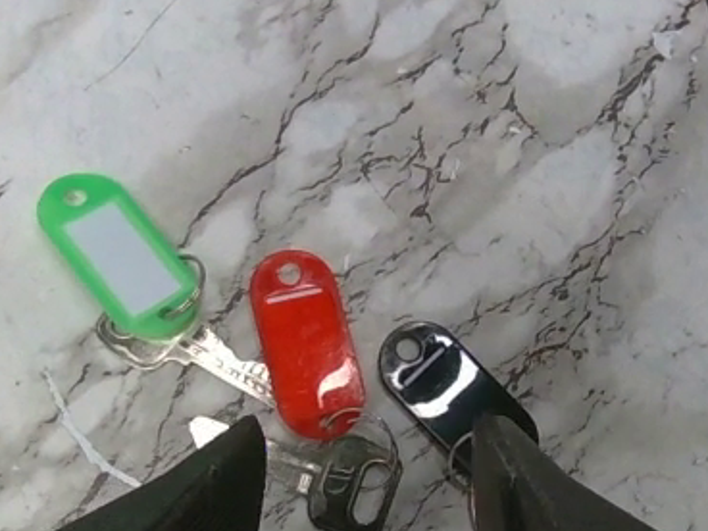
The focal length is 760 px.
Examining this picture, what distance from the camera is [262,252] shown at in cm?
19.7

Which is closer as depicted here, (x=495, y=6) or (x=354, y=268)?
(x=354, y=268)

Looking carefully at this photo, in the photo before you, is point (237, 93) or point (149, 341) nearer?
point (149, 341)

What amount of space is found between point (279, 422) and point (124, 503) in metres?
0.091

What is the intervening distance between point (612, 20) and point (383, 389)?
0.129 metres

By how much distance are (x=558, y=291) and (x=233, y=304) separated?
0.283ft

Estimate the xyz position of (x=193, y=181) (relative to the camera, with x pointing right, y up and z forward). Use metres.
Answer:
(-0.041, 0.021, 0.201)

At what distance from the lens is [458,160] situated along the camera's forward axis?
0.685ft

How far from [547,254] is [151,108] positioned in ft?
0.367

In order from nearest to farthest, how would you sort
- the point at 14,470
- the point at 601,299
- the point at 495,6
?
1. the point at 14,470
2. the point at 601,299
3. the point at 495,6

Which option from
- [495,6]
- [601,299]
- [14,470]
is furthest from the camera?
[495,6]

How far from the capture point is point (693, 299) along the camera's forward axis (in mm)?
204

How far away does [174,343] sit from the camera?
0.189 meters

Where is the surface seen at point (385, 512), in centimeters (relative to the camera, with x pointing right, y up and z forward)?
(0.8, -6.1, 18.1)

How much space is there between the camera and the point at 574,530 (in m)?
0.083

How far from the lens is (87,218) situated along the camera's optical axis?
19.0cm

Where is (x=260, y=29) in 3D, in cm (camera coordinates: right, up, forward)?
(-2.5, 6.4, 21.4)

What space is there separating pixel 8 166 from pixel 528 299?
5.41 inches

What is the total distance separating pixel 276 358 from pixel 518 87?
10.3 centimetres

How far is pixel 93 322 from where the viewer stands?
0.189 metres

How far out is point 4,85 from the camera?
203 millimetres

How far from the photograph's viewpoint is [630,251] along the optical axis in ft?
0.677

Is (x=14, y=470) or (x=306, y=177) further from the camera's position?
(x=306, y=177)
